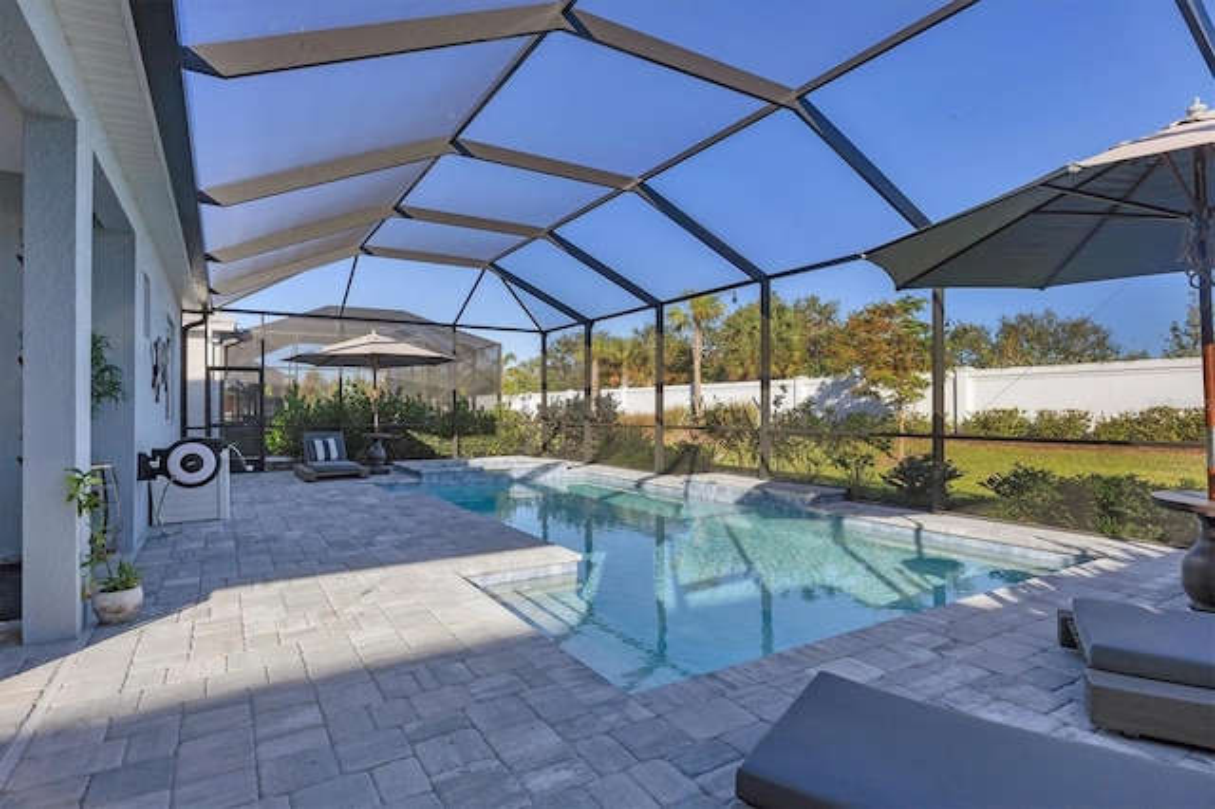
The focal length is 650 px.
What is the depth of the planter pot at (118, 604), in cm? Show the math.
Opposite edges: (92, 608), (144, 599)
Real span ≈ 29.1 cm
Span in the image = √((144 - 92)² + (608 - 599)²) = 53 px
Depth = focal length × real span / span in the image = 650 × 29.1 / 53 = 356.9 cm
